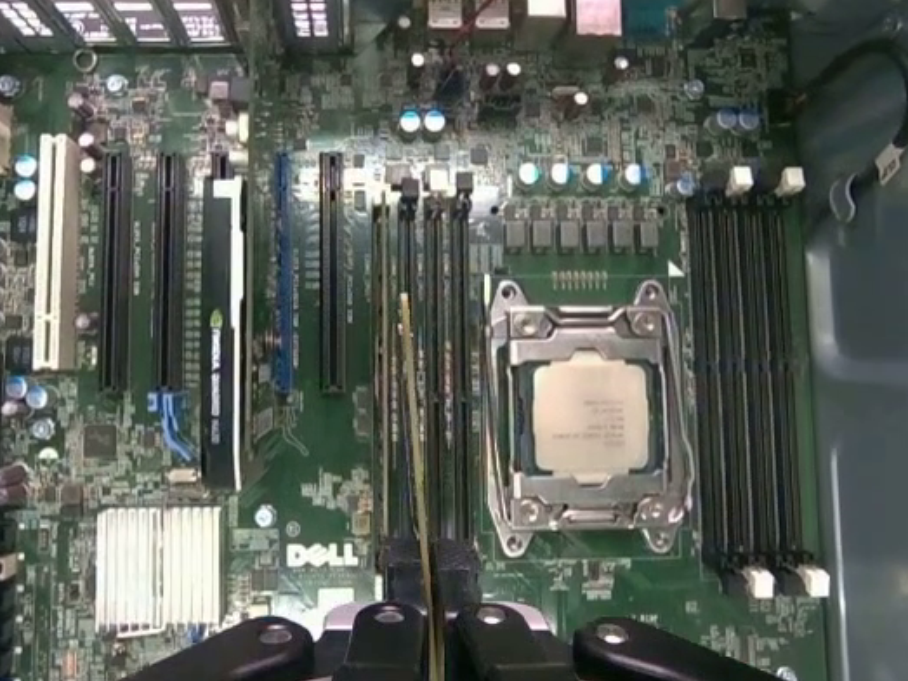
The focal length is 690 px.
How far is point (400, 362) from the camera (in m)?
0.260
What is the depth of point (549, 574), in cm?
25.7
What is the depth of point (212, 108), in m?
0.267
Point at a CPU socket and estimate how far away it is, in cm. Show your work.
Location: (587, 417)
Edge pixels: (584, 306), (589, 528)
Size in the image = √((589 − 584)² + (528 − 306)²) = 222 px
Actual size ≈ 8.3 cm
Depth = focal length × actual size / size in the image = 690 × 8.3 / 222 = 25.8 cm
